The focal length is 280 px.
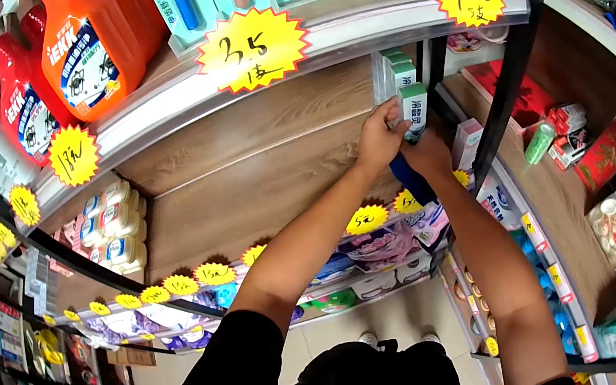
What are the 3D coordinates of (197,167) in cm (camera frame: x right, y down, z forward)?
(-31.5, -6.5, 74.4)

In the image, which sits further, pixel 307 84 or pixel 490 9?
pixel 307 84

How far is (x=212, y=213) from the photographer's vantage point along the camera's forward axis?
69.6cm

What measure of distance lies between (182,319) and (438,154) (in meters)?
0.975

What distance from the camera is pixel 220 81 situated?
23.5 cm

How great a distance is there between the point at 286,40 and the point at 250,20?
39 millimetres

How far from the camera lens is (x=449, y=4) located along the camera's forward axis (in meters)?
0.210

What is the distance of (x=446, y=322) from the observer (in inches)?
50.54

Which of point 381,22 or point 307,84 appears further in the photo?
point 307,84

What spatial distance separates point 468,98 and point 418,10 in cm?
54.0

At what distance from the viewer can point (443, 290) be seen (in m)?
1.339

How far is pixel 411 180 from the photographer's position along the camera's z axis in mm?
494

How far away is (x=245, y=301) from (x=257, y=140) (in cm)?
48.8

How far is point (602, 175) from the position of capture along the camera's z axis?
0.369 meters

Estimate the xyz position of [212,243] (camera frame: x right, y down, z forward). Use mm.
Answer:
(-237, 125, 651)

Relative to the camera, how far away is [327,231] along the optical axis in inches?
15.90

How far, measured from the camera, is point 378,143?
45.0cm

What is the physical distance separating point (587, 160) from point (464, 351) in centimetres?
120.1

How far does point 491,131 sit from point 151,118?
550 mm

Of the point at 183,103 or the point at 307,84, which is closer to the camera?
the point at 183,103

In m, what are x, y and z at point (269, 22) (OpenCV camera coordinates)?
(-0.041, -0.147, 0.211)
